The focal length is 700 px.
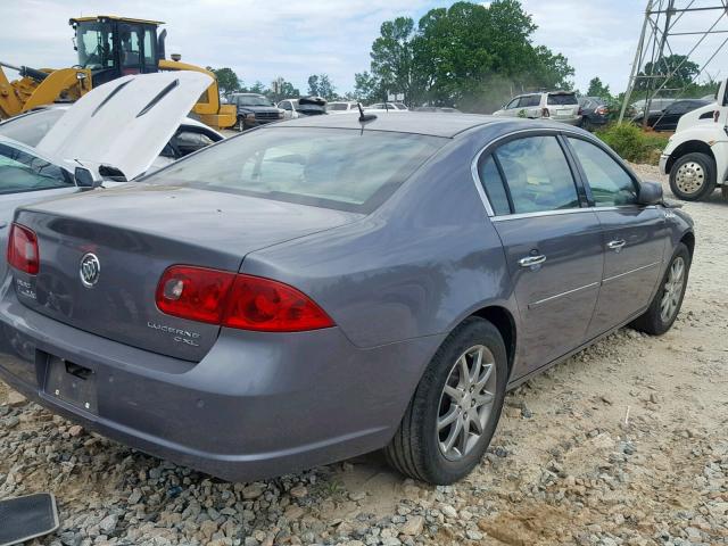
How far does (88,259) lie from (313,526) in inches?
49.8

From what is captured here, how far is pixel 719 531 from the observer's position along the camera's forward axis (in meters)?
2.72

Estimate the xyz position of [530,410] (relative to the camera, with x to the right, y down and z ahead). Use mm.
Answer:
(889, 731, 3740)

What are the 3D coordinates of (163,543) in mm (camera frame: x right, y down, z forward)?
(-705, 949, 2463)

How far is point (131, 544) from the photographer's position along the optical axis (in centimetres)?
246

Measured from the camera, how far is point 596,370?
4379 millimetres

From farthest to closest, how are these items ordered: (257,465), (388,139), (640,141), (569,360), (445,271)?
(640,141), (569,360), (388,139), (445,271), (257,465)

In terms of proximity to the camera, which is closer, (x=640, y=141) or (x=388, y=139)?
(x=388, y=139)

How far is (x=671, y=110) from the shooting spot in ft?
82.5

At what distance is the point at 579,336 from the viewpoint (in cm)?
379

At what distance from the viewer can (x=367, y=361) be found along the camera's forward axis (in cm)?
235

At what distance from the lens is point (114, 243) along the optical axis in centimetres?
239

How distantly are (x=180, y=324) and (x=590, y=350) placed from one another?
3.27 metres

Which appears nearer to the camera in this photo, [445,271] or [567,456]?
[445,271]

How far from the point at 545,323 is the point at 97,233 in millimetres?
2047

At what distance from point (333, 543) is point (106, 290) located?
1.20 metres

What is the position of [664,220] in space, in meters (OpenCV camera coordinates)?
(1.98, -0.35, 4.62)

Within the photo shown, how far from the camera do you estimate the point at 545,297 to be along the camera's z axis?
10.7 ft

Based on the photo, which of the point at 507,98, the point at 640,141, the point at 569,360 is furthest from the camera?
the point at 507,98

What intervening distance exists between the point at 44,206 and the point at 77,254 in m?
0.38

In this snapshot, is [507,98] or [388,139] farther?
[507,98]

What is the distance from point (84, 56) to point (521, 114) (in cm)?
1687

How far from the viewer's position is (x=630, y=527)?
2.73 m
